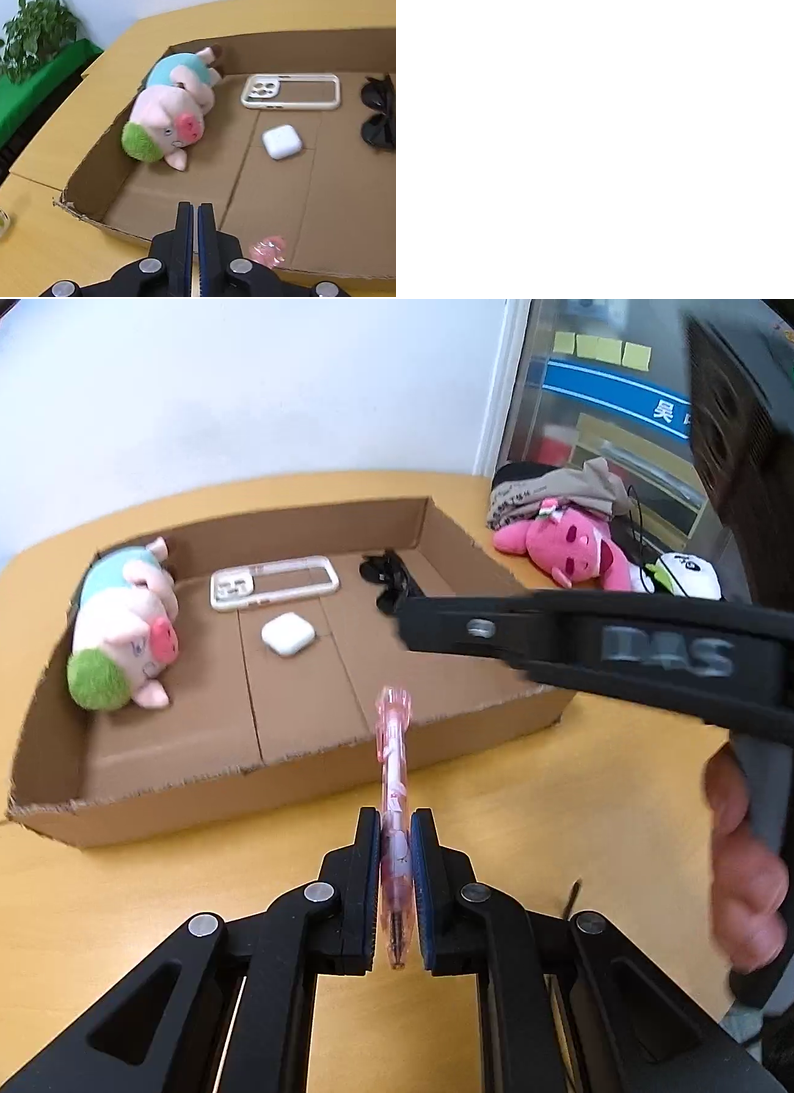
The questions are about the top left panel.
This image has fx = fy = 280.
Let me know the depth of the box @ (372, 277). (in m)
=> Approximately 0.140 m
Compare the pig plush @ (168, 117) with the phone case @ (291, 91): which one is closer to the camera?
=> The pig plush
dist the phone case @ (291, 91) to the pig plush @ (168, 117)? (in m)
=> Approximately 0.198 m
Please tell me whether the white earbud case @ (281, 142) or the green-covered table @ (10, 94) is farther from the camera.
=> The green-covered table
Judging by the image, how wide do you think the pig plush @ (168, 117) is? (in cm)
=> Approximately 9.6 cm
